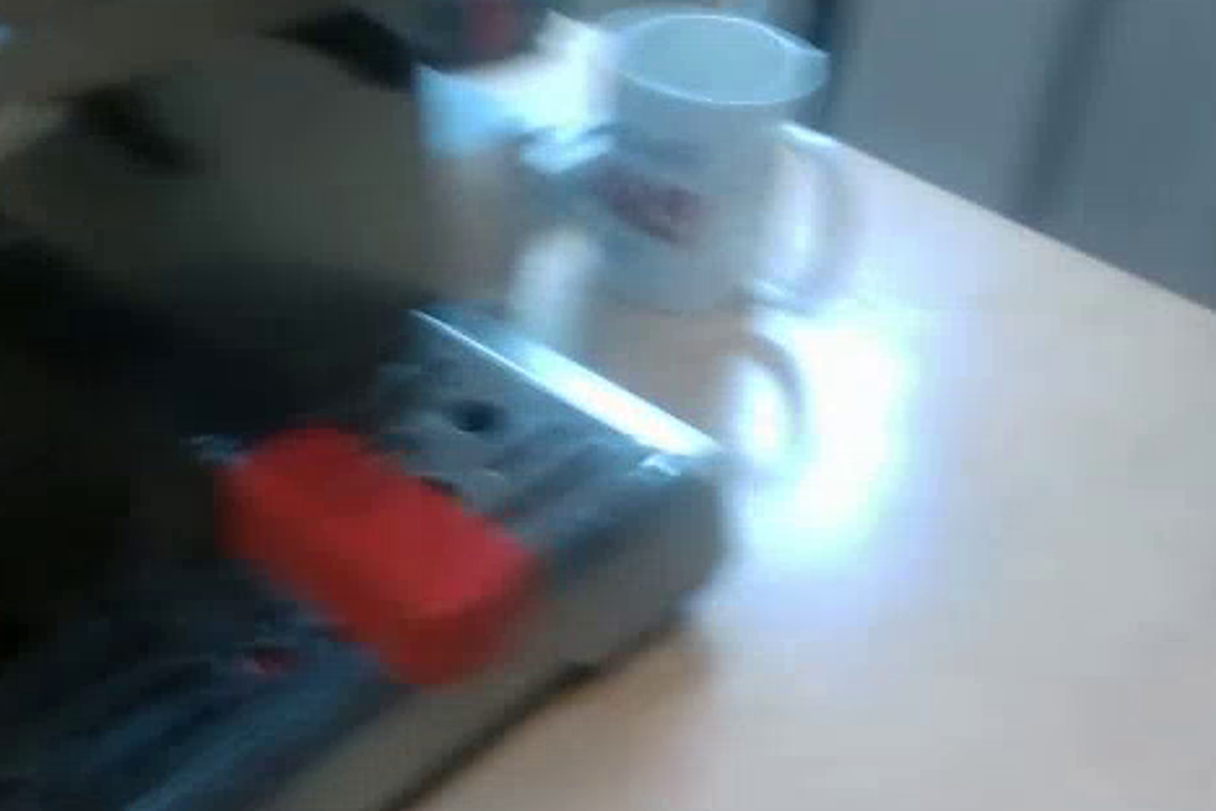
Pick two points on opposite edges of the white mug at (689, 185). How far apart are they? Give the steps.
Real size ≈ 12.7 cm
Endpoints: (689, 11), (689, 310)
Size in pixels = 310 - 11 = 299 px
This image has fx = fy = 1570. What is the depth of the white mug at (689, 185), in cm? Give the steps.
Depth = focal length · real size / size in pixels = 1570 · 12.7 / 299 = 66.7 cm
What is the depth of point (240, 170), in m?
0.430
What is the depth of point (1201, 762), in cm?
48.7
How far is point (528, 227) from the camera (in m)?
0.628
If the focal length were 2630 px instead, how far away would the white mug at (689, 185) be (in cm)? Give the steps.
Depth = focal length · real size / size in pixels = 2630 · 12.7 / 299 = 111.7 cm
